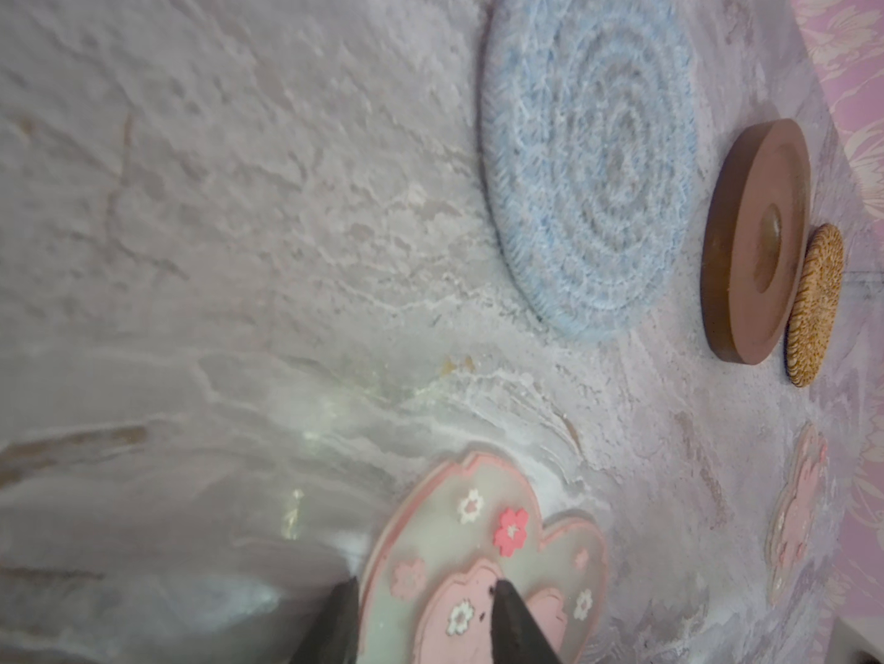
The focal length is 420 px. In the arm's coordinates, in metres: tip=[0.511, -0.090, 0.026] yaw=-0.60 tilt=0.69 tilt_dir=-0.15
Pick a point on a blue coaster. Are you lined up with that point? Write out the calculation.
Blue coaster: at (587, 125)
Spot straight below the gripper: (390, 574)
Error right in the image: about 0.062 m
Error up in the image: about 0.106 m
Image right, in the arm's axes = (cos(yaw), sin(yaw)) = (cos(-0.60), sin(-0.60)) = (0.825, -0.565)
Image up, in the arm's axes = (-sin(yaw), cos(yaw)) = (0.565, 0.825)
Move = error right * image right + error up * image up = 0.062 * (0.825, -0.565) + 0.106 * (0.565, 0.825) = (0.111, 0.052) m
Goal = tip + move = (0.511, -0.090) + (0.111, 0.052) = (0.622, -0.038) m
Distance to move = sqrt(0.111^2 + 0.052^2) = 0.123 m
Lined up (within 0.02 m)? 0.123 >= 0.02, so no
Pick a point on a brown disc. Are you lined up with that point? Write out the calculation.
Brown disc: at (753, 254)
Spot straight below the gripper: (390, 574)
Error right in the image: about 0.200 m
Error up in the image: about 0.078 m
Image right, in the arm's axes = (cos(yaw), sin(yaw)) = (cos(-0.60), sin(-0.60)) = (0.825, -0.565)
Image up, in the arm's axes = (-sin(yaw), cos(yaw)) = (0.565, 0.825)
Move = error right * image right + error up * image up = 0.200 * (0.825, -0.565) + 0.078 * (0.565, 0.825) = (0.209, -0.049) m
Goal = tip + move = (0.511, -0.090) + (0.209, -0.049) = (0.720, -0.139) m
Distance to move = sqrt(0.209^2 + (-0.049)^2) = 0.215 m
Lined up (within 0.02 m)? 0.215 >= 0.02, so no
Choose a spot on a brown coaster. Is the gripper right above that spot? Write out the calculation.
Brown coaster: at (815, 308)
Spot straight below the gripper: (390, 574)
Error right in the image: about 0.346 m
Error up in the image: about 0.048 m
Image right, in the arm's axes = (cos(yaw), sin(yaw)) = (cos(-0.60), sin(-0.60)) = (0.825, -0.565)
Image up, in the arm's axes = (-sin(yaw), cos(yaw)) = (0.565, 0.825)
Move = error right * image right + error up * image up = 0.346 * (0.825, -0.565) + 0.048 * (0.565, 0.825) = (0.313, -0.156) m
Goal = tip + move = (0.511, -0.090) + (0.313, -0.156) = (0.824, -0.246) m
Distance to move = sqrt(0.313^2 + (-0.156)^2) = 0.350 m
Lined up (within 0.02 m)? 0.350 >= 0.02, so no
